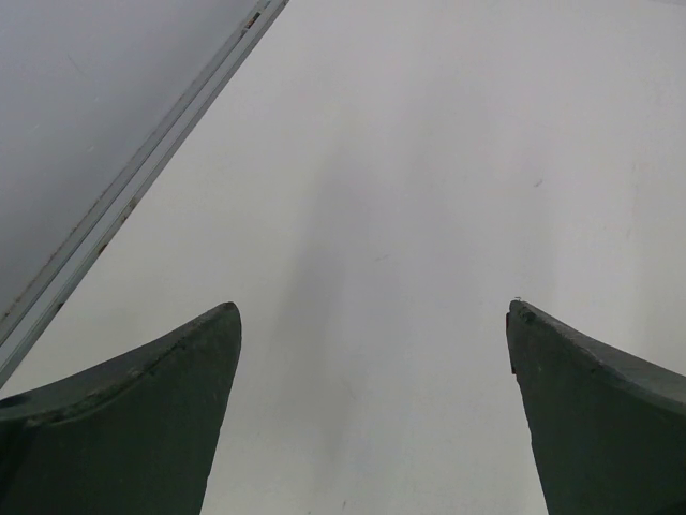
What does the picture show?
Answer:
Two dark gripper fingers are in front of a plain, pale, lightly marked surface, with a grey metal-looking strip running diagonally across the upper left.
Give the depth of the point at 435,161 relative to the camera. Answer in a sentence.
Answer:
From the viewpoint of this photo, the point at 435,161 is 303 millimeters away.
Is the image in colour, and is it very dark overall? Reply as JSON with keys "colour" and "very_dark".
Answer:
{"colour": true, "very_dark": false}
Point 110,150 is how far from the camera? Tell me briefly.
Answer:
The scene depth at point 110,150 is 357 millimeters.
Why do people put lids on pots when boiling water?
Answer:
A lid traps heat and steam, so the water boils faster.
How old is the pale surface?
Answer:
I can't tell its age from a photo.
